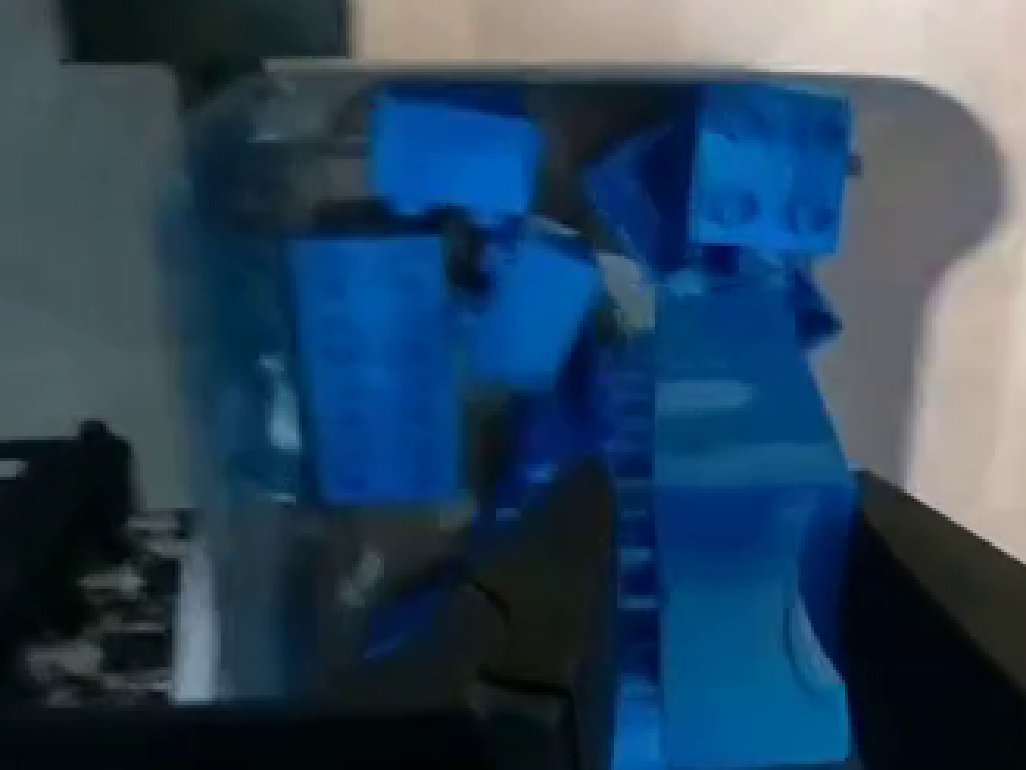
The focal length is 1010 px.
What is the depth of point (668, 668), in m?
0.09
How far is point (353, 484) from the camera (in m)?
0.22
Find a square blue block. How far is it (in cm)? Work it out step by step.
Pixel: (453, 148)
Edges: (372, 147), (536, 164)
Size in the image = √((536 - 372)² + (164 - 147)²) = 165 px
Real size ≈ 3.1 cm
Depth = focal length · real size / size in the image = 1010 · 3.1 / 165 = 19.0 cm
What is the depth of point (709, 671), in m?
0.10
